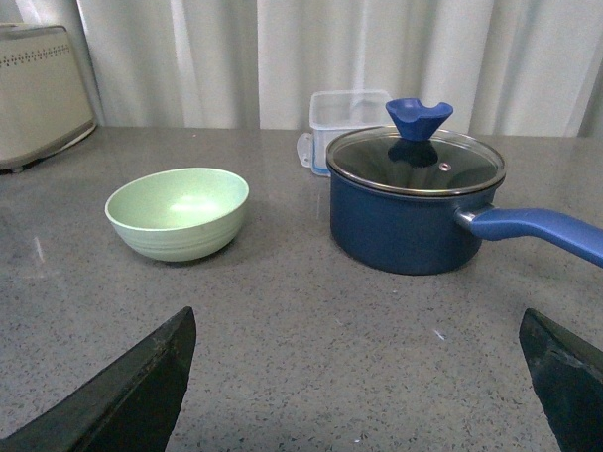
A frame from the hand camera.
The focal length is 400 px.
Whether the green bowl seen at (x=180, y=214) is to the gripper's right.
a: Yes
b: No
b
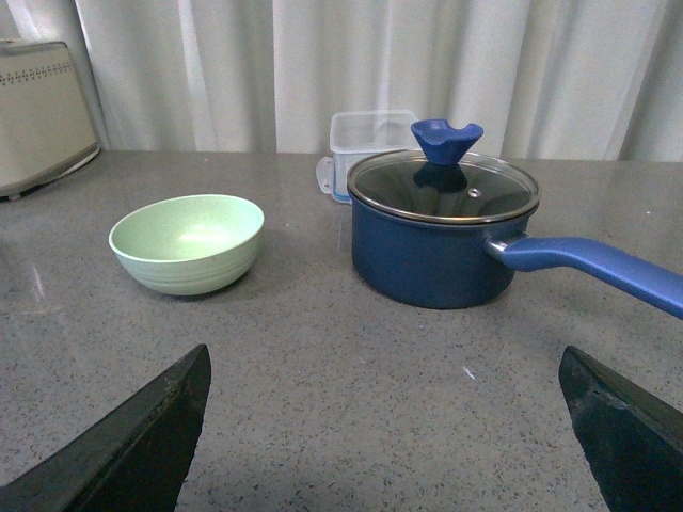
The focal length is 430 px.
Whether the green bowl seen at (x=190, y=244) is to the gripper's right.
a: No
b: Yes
a
